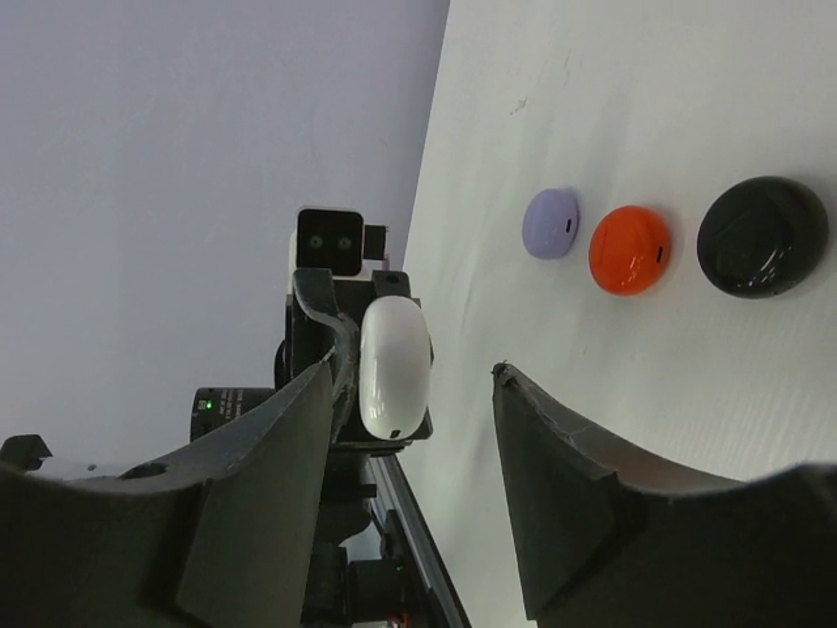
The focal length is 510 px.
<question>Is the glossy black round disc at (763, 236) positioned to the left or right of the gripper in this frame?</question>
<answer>right</answer>
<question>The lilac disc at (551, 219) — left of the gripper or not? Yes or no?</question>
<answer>No.</answer>
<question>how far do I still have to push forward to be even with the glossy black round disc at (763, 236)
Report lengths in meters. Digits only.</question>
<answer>0.065</answer>
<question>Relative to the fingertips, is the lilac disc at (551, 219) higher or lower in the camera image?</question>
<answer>Higher.</answer>
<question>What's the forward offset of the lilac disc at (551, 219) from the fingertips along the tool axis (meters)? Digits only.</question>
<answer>0.183</answer>
